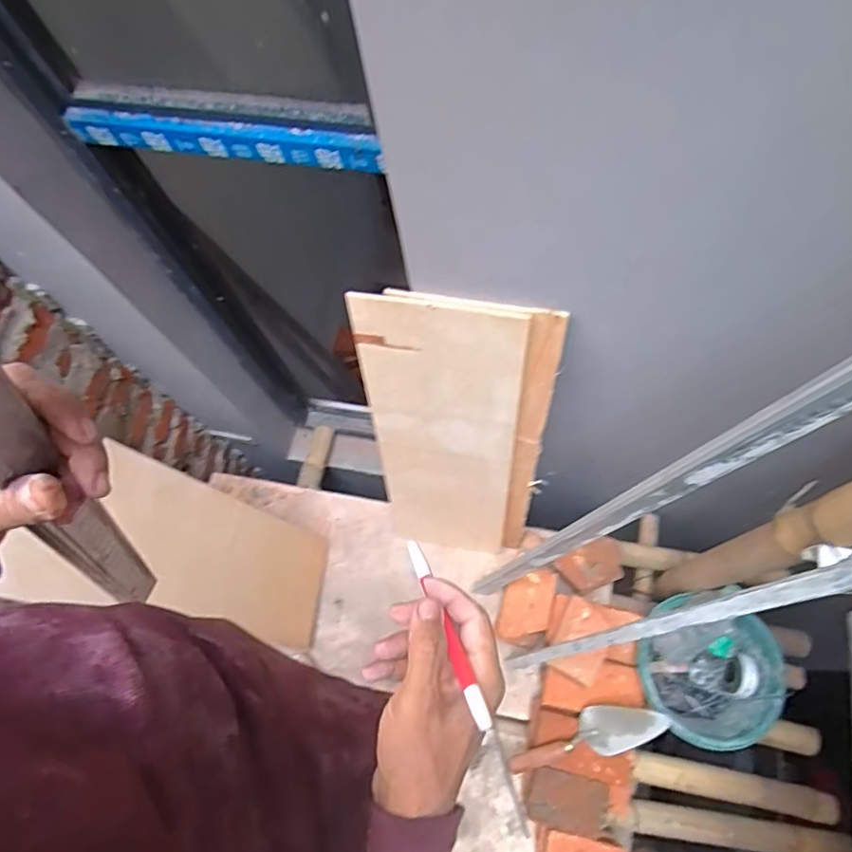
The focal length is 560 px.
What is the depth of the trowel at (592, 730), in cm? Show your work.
Endpoints: (514, 757), (669, 729)
True size ≈ 30.0 cm
Size in the image = sqrt((669 - 514)^2 + (757 - 729)^2) = 158 px
Distance = focal length * true size / size in the image = 560 * 30.0 / 158 = 106.3 cm
